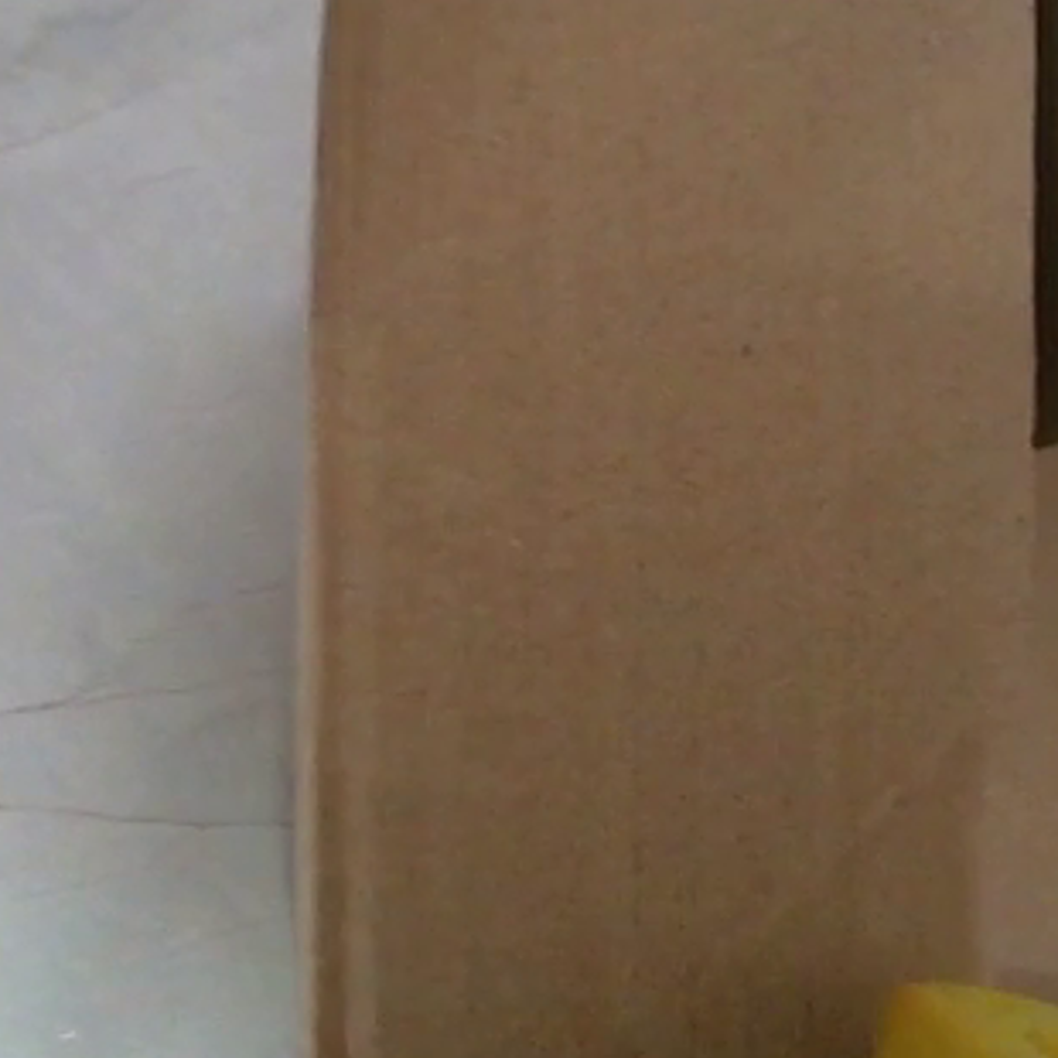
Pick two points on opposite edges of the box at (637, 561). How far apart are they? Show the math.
Real size: about 5.2 cm
Edge pixels: (308, 554), (1028, 571)
Apparent size = sqrt((1028 - 308)^2 + (571 - 554)^2) = 720 px
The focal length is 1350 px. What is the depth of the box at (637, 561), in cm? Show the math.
Depth = focal length * real size / apparent size = 1350 * 5.2 / 720 = 9.8 cm
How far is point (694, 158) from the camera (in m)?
0.096
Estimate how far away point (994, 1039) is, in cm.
7.9
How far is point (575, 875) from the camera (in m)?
0.095
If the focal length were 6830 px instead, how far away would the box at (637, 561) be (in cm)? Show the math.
Depth = focal length * real size / apparent size = 6830 * 5.2 / 720 = 49.3 cm
